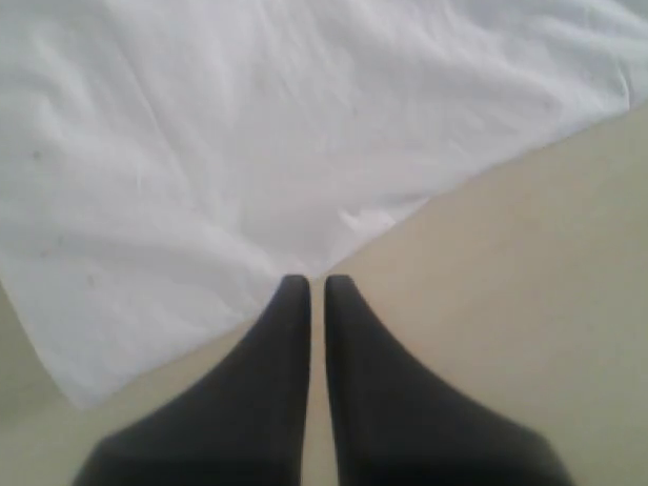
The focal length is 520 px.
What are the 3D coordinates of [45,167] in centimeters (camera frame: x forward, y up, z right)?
(24.9, 3.6, -13.4)

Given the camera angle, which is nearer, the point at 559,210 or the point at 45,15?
the point at 45,15

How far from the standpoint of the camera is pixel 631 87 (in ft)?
1.06

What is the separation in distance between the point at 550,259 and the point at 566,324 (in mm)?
41

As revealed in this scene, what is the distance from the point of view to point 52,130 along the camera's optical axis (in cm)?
24.9

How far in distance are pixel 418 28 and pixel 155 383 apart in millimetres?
237

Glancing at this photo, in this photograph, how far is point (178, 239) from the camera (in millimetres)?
274

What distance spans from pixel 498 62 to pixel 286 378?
10.93 inches

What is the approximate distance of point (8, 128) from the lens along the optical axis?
0.796ft

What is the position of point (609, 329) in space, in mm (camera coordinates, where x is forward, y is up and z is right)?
(329, -53, 177)

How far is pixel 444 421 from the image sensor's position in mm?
67

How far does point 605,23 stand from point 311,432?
29.4 cm

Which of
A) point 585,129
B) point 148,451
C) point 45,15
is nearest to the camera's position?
point 148,451

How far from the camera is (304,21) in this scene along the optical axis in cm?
27.2

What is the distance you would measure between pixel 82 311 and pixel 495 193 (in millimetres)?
237

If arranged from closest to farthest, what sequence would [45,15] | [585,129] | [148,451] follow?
1. [148,451]
2. [45,15]
3. [585,129]

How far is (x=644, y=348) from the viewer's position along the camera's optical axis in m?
0.34

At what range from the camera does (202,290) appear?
0.907 feet

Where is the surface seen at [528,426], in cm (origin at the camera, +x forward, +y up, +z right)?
(31.8, -10.9, 12.2)

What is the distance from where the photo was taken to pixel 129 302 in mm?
267

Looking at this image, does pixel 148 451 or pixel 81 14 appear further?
pixel 81 14

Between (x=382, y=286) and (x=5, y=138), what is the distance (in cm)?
20.5
